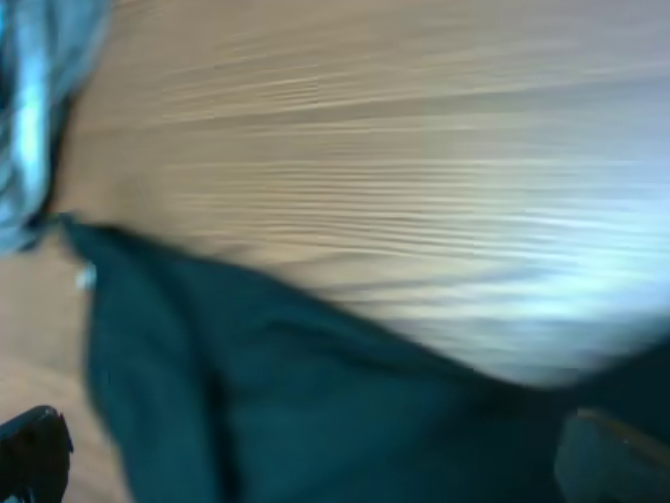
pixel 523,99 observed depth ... 0.279 meters
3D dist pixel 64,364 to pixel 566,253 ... 0.387 meters
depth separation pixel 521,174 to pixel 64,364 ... 0.153 meters
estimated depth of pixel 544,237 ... 0.263 meters
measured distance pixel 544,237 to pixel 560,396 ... 0.076 meters
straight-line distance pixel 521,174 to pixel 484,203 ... 0.023 meters
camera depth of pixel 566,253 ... 0.257 meters
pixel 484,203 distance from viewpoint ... 0.281 meters
